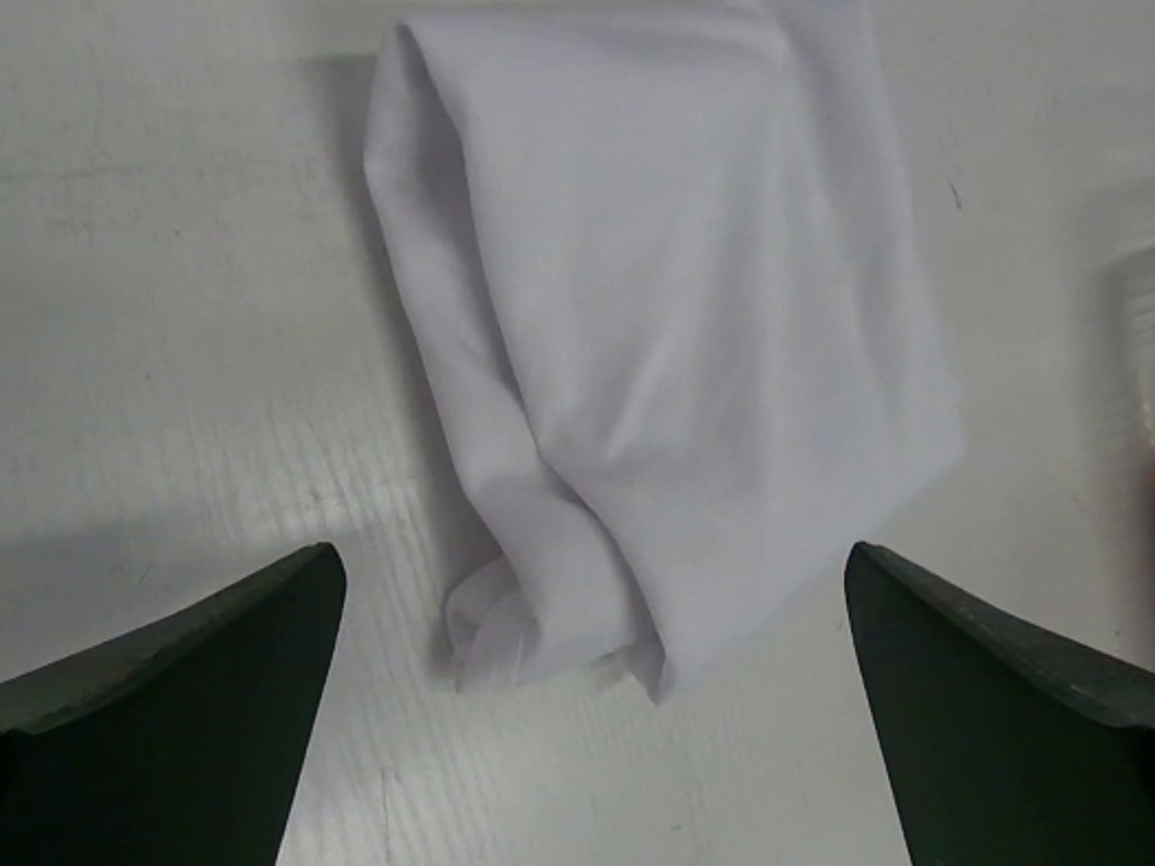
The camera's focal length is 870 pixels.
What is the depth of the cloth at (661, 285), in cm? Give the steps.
True span ≈ 18.8 cm
Opposite edges: (610, 4), (727, 650)
Apparent span = √((727 - 610)² + (650 - 4)²) = 657 px
Depth = focal length · true span / apparent span = 870 · 18.8 / 657 = 24.9 cm
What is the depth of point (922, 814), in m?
0.116
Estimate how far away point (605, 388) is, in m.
0.231
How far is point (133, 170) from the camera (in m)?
0.200
